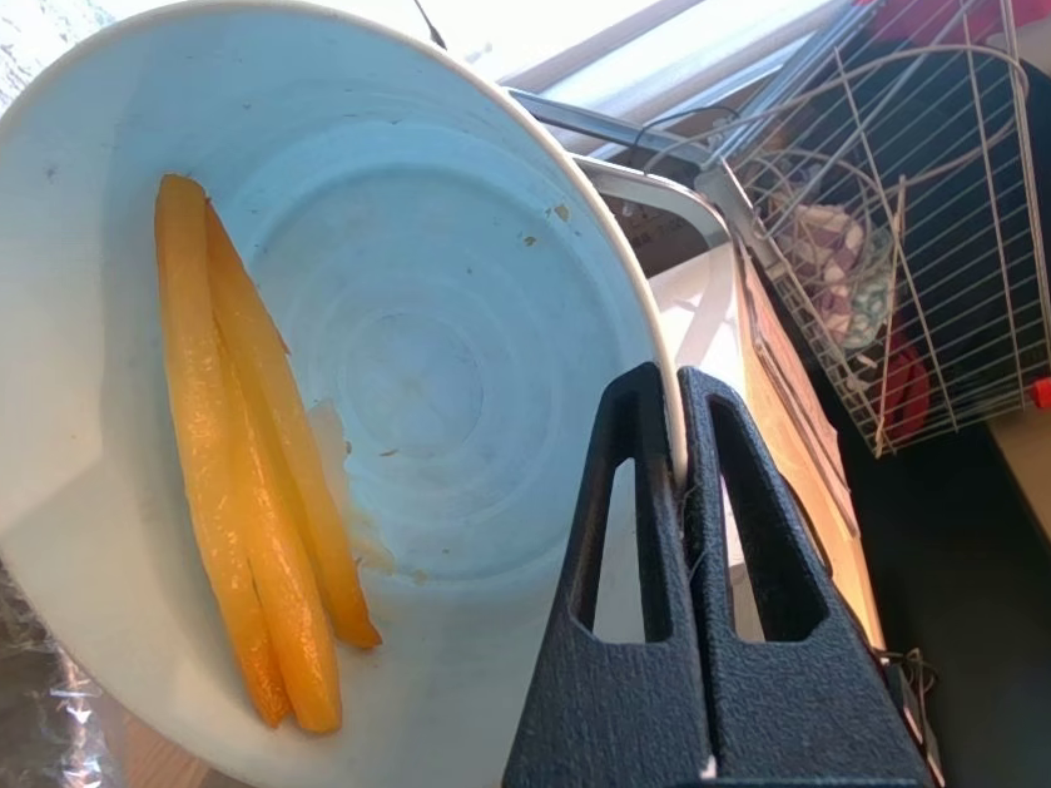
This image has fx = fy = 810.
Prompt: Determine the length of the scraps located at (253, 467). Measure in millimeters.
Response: About 103 millimeters.

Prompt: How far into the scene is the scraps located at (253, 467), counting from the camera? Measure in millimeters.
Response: It's roughly 149 millimeters from the lens.

